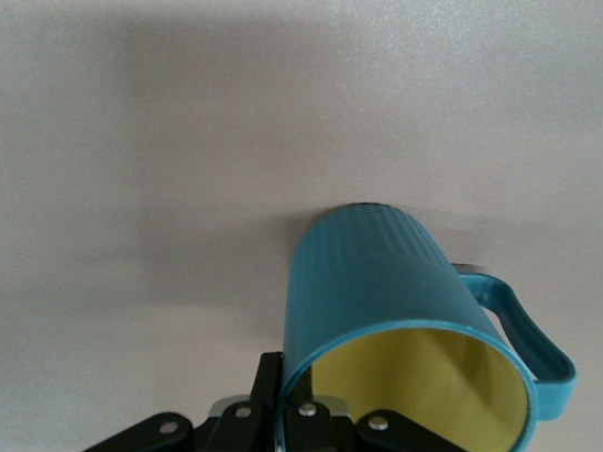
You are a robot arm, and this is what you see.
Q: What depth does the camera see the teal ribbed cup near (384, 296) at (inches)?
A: 5.2
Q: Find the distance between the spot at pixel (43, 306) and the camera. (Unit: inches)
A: 8.8
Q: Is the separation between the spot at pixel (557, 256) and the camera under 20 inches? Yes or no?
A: yes
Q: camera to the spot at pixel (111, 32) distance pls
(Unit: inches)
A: 6.7
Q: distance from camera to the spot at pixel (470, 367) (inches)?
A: 6.7
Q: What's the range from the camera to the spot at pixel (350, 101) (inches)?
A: 7.1
